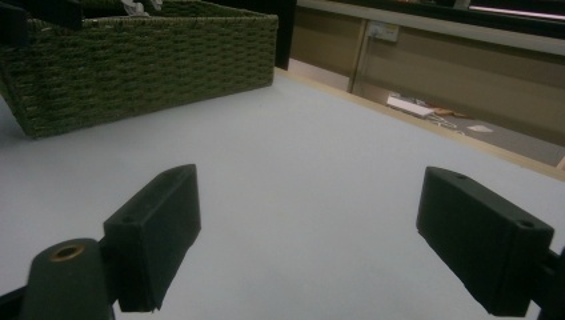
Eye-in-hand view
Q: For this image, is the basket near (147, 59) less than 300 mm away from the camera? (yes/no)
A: no
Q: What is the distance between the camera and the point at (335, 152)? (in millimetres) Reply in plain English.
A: The depth of the point at (335, 152) is 358 mm.
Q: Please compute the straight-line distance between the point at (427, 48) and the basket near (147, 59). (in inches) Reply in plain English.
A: The estimated distance from the basket near (147, 59) to the point at (427, 48) is 58.7 in.
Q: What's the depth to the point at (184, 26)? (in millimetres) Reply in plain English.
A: From the viewpoint of this photo, the point at (184, 26) is 390 mm away.
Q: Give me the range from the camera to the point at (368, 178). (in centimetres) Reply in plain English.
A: The z-distance from the camera to the point at (368, 178) is 31.7 cm.
